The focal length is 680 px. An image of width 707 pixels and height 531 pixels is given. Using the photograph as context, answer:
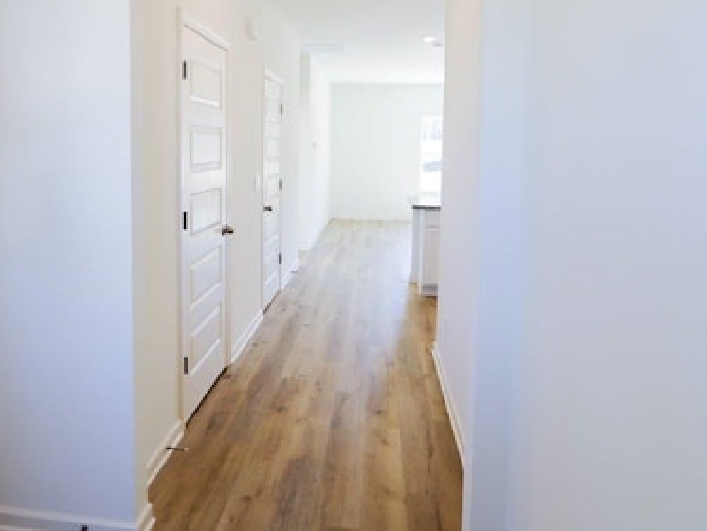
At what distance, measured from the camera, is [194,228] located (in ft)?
11.1

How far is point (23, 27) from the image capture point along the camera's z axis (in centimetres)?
217

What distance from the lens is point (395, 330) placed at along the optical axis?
17.8 feet

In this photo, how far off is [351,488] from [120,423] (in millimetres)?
1058

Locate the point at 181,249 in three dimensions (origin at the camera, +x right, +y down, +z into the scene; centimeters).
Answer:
(-83, -8, 318)

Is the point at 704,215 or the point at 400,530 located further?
the point at 400,530

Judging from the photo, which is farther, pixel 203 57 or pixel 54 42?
pixel 203 57

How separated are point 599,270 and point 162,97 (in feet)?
6.59

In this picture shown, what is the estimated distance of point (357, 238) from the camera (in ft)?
34.9

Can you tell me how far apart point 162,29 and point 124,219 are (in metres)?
0.99

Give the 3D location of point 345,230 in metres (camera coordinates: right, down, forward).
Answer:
(-0.15, -0.60, 11.49)

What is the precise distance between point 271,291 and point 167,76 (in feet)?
11.4

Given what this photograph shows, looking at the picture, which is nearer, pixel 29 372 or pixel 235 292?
pixel 29 372

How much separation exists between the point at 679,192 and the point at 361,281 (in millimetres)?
6267

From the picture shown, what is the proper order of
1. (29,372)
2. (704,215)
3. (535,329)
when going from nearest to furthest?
(704,215) < (535,329) < (29,372)

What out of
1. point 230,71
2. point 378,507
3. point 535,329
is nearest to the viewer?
point 535,329

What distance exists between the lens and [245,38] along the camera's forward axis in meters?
4.56

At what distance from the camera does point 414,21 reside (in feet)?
20.9

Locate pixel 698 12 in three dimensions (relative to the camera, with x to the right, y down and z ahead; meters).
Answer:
(0.51, -0.38, 1.04)

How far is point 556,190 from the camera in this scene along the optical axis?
1767mm

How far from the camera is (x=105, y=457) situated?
2.37 m

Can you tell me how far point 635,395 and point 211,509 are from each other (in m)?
1.92

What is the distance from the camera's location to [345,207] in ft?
42.8
